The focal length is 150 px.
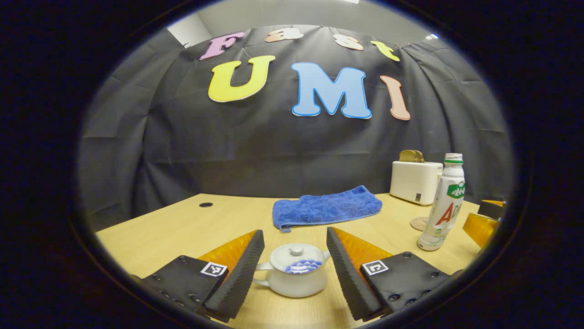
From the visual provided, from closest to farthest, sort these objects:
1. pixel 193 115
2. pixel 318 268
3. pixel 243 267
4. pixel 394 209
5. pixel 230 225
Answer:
pixel 243 267 → pixel 318 268 → pixel 230 225 → pixel 394 209 → pixel 193 115

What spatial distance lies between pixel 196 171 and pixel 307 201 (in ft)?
1.81

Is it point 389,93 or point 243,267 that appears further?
point 389,93

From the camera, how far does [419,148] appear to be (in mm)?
575

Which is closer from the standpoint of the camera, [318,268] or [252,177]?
[318,268]

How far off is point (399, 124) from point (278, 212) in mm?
709

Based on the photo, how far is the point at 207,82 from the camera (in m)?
0.54

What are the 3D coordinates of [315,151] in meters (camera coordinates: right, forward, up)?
(0.079, 0.587, 0.073)

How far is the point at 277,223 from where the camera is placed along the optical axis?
34.7cm

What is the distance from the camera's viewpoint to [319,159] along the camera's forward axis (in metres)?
0.59

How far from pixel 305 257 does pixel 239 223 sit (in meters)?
0.30

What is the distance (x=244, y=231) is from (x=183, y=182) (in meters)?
0.56

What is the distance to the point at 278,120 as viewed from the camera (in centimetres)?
57.3

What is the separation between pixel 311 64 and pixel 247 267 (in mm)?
808

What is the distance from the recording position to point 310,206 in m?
0.43

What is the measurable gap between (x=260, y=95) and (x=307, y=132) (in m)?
0.28

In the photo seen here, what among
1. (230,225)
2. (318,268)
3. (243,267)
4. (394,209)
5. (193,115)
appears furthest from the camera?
(193,115)

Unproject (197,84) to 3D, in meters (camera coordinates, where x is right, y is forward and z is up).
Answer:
(-0.534, 0.536, 0.512)

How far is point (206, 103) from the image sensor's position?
552mm

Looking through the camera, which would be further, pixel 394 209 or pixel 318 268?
pixel 394 209

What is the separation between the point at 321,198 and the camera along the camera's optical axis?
50.3 cm

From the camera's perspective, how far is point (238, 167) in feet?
1.98

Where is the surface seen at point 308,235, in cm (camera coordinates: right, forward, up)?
(2.9, 30.4, -17.5)
